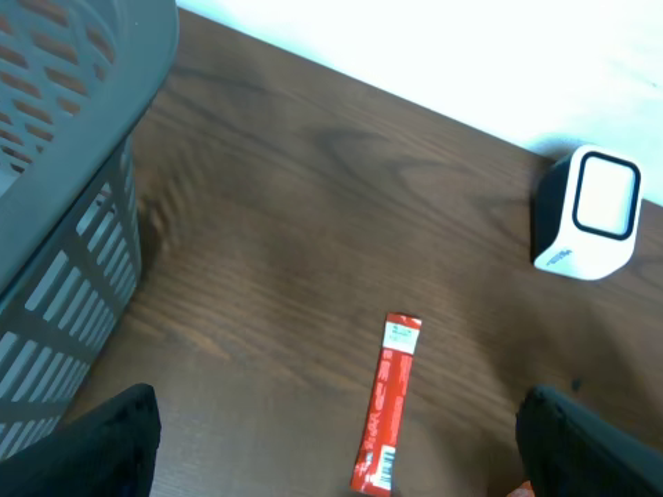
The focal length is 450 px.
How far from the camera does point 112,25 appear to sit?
17.4cm

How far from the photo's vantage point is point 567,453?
3.00 inches

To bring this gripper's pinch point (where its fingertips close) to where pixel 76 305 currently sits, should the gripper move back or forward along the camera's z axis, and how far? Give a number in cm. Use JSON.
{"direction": "forward", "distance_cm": 14.8}

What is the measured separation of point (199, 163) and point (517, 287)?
1.174 feet

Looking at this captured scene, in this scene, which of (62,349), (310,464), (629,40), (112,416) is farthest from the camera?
(629,40)

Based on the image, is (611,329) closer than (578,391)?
No

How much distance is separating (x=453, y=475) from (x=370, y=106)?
0.396 m

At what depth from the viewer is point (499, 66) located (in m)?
0.473

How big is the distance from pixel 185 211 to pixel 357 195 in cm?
17.5

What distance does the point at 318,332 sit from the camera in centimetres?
41.6

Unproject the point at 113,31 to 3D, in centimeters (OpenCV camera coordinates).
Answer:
(-8.5, -8.5, 17.5)

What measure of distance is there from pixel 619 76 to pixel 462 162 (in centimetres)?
17.5

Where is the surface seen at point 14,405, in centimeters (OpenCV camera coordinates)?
(-15.3, 7.6, 21.7)

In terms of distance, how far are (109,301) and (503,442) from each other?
1.195ft

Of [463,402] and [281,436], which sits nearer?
[281,436]

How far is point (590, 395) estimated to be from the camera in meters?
0.454

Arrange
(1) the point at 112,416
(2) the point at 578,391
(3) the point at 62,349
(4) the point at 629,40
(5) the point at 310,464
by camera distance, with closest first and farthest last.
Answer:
(1) the point at 112,416
(3) the point at 62,349
(5) the point at 310,464
(4) the point at 629,40
(2) the point at 578,391

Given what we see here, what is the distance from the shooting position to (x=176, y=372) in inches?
14.83

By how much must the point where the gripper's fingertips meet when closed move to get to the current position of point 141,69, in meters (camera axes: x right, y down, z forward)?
(-0.065, -0.095, 0.058)

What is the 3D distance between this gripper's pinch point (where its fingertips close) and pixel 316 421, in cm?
31.5

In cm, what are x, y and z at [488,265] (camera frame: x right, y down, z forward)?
(17.0, 1.9, 48.3)

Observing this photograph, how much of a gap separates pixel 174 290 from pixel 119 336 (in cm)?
5.8

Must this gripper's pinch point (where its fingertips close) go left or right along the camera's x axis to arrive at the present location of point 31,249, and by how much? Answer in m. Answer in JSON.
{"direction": "left", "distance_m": 0.084}

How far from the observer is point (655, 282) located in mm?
527

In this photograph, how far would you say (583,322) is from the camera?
48.4 centimetres

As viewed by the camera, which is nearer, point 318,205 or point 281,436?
point 281,436

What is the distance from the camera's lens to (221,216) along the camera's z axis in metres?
0.436
